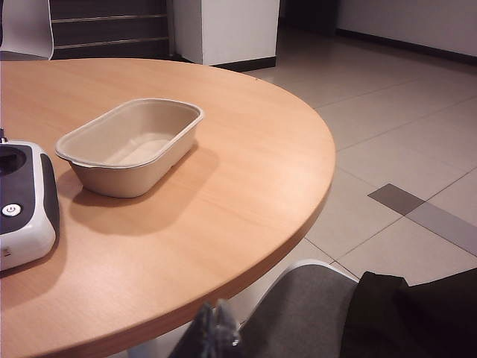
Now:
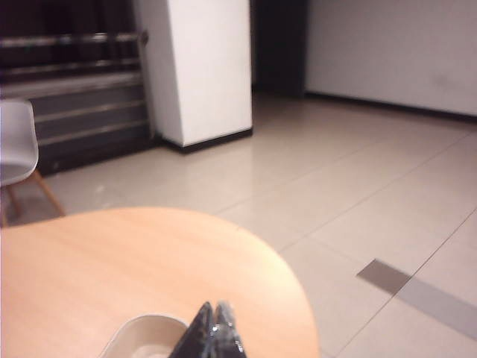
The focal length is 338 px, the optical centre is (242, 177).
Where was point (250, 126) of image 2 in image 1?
[273, 55]
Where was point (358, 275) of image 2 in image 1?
[369, 195]
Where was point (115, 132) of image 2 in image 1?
[133, 46]
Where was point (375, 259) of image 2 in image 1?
[389, 184]
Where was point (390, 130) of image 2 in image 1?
[421, 74]
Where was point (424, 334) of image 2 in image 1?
[430, 250]
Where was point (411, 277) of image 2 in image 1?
[423, 201]
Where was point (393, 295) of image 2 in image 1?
[403, 215]
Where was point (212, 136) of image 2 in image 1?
[232, 60]
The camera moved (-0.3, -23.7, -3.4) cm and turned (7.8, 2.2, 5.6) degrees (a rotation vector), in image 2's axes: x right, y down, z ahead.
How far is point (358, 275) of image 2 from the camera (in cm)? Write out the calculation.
Same point in image 1: (369, 195)
Lens distortion: small
Corrected for the turn = (369, 195) rotated by (-7.8, -2.2, -5.6) degrees = (359, 229)
Parallax in y = 229 - 275 = -46 px
Pixels from centre = 229 - 177 = 52 px
Depth = (focal length * move down - pixels from centre * move ahead) / parallax = (338 * (-23.7) - 52 * (-3.4)) / (-46) = (-8010.6 - (-176.8)) / (-46) = -7833.8 / (-46) = 170.3 cm
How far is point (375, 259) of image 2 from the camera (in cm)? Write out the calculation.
Same point in image 1: (389, 184)
Lens distortion: small
Corrected for the turn = (389, 184) rotated by (-7.8, -2.2, -5.6) degrees = (377, 216)
Parallax in y = 216 - 259 = -43 px
Pixels from centre = 216 - 177 = 39 px
Depth = (focal length * move down - pixels from centre * move ahead) / parallax = (338 * (-23.7) - 39 * (-3.4)) / (-43) = (-8010.6 - (-132.6)) / (-43) = -7878 / (-43) = 183.2 cm
